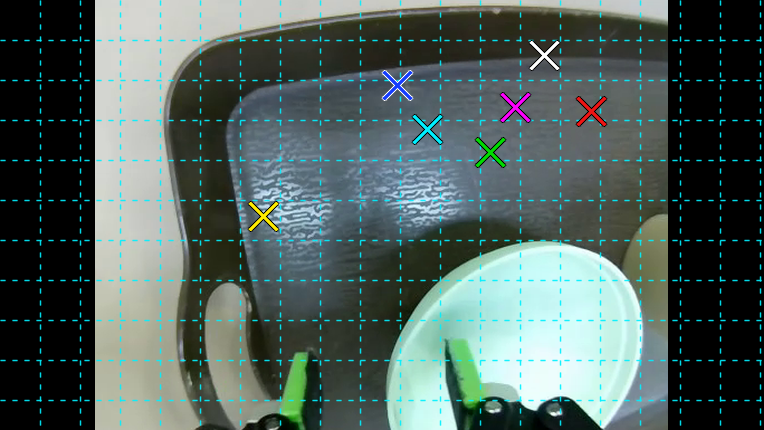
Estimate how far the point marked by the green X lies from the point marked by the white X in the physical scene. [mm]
About 60 mm
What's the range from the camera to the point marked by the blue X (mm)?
About 172 mm
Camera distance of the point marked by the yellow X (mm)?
About 164 mm
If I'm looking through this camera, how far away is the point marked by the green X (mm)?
About 186 mm
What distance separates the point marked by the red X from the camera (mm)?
About 197 mm
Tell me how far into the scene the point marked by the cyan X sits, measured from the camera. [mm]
About 177 mm
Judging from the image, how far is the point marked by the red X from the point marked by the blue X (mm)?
About 111 mm
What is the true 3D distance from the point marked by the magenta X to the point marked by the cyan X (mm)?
About 48 mm
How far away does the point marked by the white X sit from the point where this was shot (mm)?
About 185 mm
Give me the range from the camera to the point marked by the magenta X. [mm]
About 187 mm
